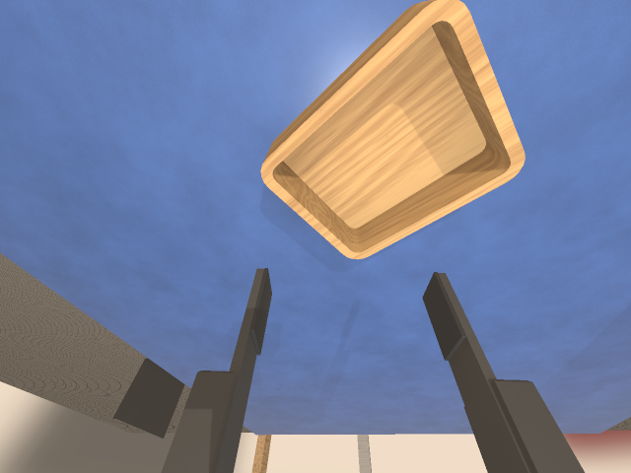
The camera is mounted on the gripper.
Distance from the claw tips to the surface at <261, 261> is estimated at 14.8 centimeters.
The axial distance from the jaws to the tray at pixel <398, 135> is 8.8 centimeters.
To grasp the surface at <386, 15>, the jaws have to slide right.
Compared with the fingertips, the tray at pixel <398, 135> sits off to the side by 3.7 centimeters right.
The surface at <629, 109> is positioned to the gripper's right.
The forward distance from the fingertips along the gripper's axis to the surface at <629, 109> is 8.8 centimeters.
